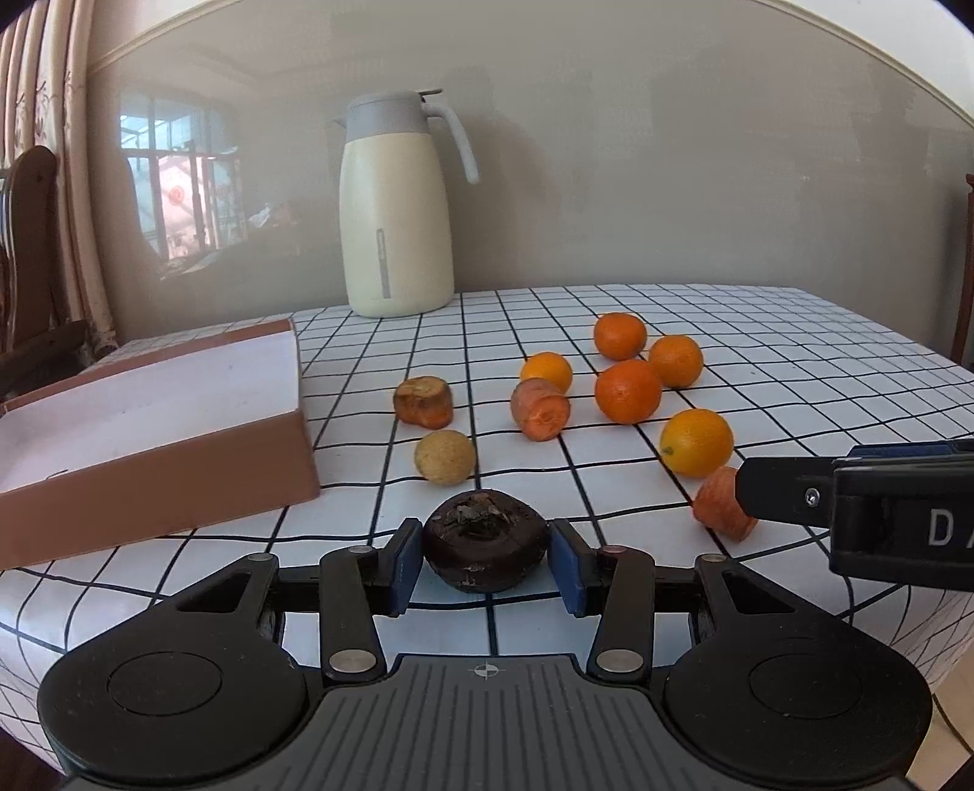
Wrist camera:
Camera depth of the brown box at (224, 397) relative to the dark round fruit at (485, 539): farther.
The side of the image the dark round fruit at (485, 539) must move toward to reach the brown box at (224, 397) is the left.
The brown box at (224, 397) is the target; the vertical direction the dark round fruit at (485, 539) needs to travel in the image is up.
